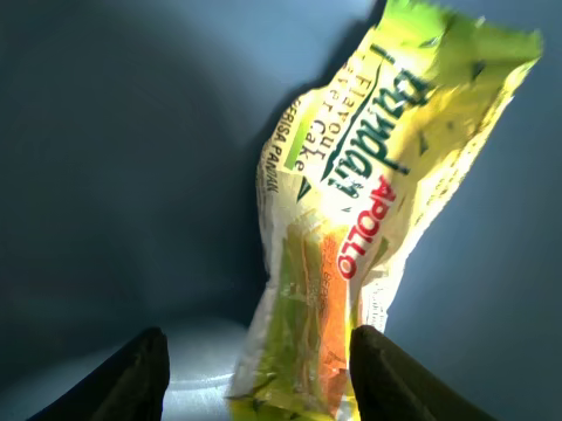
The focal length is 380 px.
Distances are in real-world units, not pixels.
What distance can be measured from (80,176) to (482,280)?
0.12m

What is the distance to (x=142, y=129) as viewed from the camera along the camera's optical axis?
0.10 m

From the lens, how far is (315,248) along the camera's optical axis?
0.331ft

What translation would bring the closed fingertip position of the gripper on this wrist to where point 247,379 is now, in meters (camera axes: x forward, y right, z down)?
(0.005, -0.001, 0.011)

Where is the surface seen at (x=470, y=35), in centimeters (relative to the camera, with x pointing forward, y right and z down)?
(10.6, 5.1, -4.7)

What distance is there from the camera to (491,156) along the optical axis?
11.7 cm

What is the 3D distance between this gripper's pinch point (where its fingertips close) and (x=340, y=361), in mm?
23

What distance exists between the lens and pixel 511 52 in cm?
10.2

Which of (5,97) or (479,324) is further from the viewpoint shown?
(479,324)

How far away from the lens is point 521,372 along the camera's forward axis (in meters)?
0.11

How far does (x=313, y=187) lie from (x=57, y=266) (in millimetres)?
72

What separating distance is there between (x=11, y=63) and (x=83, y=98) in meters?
0.02

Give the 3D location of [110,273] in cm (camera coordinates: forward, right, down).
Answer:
(10.3, -4.8, 1.7)

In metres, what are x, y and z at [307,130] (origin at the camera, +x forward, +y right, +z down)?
(0.105, 0.007, -0.022)

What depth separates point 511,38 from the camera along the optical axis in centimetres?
10.3

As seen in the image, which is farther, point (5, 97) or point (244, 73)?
point (244, 73)

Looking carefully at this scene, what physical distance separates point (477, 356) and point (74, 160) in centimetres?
12.6

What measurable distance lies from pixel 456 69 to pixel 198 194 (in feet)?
0.26

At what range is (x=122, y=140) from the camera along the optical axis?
10.3 cm

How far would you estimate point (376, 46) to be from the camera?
10.9cm

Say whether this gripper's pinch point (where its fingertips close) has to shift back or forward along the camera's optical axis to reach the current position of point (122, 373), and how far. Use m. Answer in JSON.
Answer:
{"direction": "back", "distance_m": 0.029}

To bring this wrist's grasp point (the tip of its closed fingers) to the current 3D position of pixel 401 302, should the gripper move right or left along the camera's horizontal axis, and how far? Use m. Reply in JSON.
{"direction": "right", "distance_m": 0.046}

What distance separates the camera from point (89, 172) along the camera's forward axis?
0.10 m

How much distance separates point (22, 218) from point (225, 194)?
5.5cm

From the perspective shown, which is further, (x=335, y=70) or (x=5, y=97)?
(x=335, y=70)
